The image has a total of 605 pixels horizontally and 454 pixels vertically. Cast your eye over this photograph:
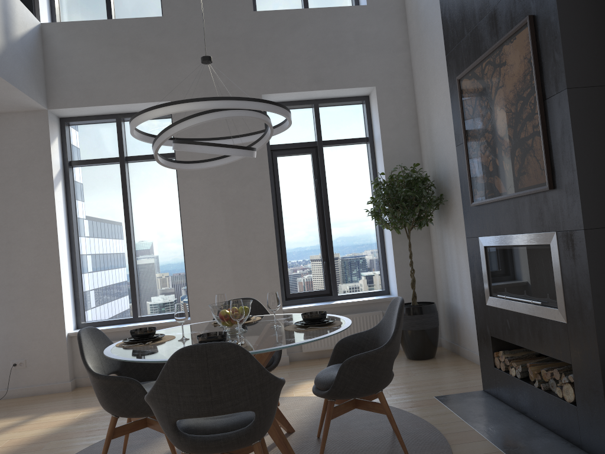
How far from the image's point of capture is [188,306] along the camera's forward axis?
5.99m

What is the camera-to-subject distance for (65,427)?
13.9 ft

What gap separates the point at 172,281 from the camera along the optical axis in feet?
20.0

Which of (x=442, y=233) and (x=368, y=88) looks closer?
(x=442, y=233)

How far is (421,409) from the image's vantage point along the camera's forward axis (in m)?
3.82

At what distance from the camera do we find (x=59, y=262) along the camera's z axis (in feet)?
18.2

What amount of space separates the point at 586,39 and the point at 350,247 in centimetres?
390

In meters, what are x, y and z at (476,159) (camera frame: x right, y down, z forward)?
(1.26, -0.49, 3.81)

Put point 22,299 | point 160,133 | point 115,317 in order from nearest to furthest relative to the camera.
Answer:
point 160,133 < point 22,299 < point 115,317

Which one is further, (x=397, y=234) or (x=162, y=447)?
(x=397, y=234)

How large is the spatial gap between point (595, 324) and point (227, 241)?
3.85m

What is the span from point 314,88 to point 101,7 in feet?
8.93

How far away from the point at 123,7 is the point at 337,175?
3229 mm

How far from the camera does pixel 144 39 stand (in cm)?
575

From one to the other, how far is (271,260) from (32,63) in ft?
10.4

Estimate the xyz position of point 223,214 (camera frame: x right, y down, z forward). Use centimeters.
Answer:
(-86, -13, 574)

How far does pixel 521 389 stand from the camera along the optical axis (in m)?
3.50

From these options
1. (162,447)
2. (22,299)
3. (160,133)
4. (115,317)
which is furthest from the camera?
(115,317)

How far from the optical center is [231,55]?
5.84m

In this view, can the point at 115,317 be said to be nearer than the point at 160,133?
No

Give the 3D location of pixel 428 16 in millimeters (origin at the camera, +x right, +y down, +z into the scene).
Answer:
(1291, -2159, 5387)

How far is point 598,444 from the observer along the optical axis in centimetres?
273

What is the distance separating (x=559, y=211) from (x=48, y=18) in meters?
5.70
